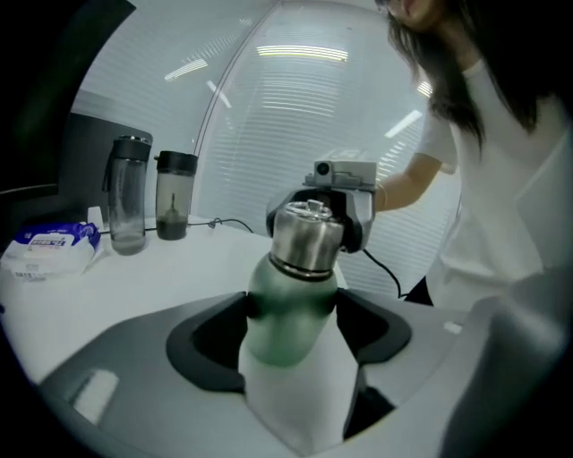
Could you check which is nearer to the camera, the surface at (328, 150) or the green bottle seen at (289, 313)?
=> green bottle seen at (289, 313)
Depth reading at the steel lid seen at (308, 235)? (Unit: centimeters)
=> 8.3
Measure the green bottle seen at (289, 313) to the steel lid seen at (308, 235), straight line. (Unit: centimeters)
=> 5.9
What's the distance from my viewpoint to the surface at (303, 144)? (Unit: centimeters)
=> 42.2
